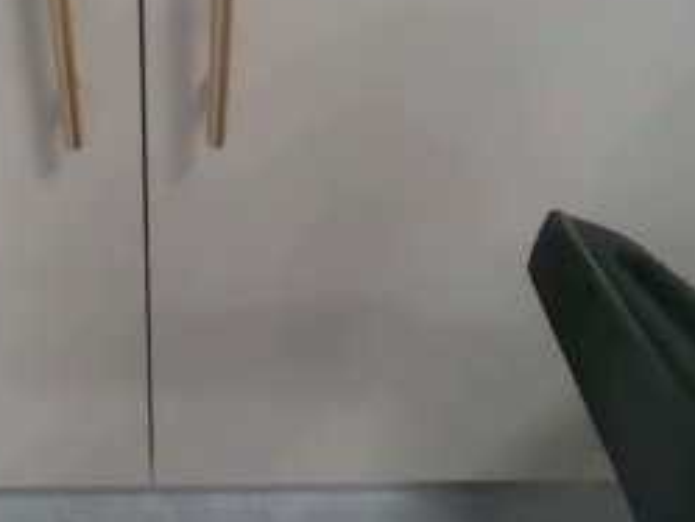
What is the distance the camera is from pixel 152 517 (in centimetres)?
89.2

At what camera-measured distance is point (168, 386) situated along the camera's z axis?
697mm

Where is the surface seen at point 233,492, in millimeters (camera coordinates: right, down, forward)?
(-118, 235, 931)

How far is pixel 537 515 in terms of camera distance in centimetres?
99.7

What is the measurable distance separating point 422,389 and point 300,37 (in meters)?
0.363

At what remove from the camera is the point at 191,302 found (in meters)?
0.628

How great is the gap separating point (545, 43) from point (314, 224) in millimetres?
169

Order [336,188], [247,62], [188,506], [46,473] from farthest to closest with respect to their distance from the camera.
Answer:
[188,506]
[46,473]
[336,188]
[247,62]

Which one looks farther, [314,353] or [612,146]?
[314,353]

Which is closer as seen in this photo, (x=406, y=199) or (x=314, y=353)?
(x=406, y=199)

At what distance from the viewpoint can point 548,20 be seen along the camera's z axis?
0.509m

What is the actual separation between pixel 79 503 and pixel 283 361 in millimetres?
327

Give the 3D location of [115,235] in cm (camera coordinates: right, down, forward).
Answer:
(-14.5, -1.7, 56.3)

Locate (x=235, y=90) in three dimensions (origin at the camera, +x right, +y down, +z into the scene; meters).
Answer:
(-0.062, -0.092, 0.498)

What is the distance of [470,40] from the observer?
50.7 centimetres

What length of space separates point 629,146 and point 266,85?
22.8 centimetres

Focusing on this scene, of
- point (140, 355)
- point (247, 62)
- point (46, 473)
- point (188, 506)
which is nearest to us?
point (247, 62)

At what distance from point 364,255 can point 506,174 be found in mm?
101

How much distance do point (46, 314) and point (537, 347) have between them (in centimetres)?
37.0

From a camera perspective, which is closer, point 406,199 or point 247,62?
point 247,62

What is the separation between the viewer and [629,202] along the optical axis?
63.5 cm

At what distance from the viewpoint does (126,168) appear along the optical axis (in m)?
0.524

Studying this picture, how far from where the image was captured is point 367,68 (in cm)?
50.6
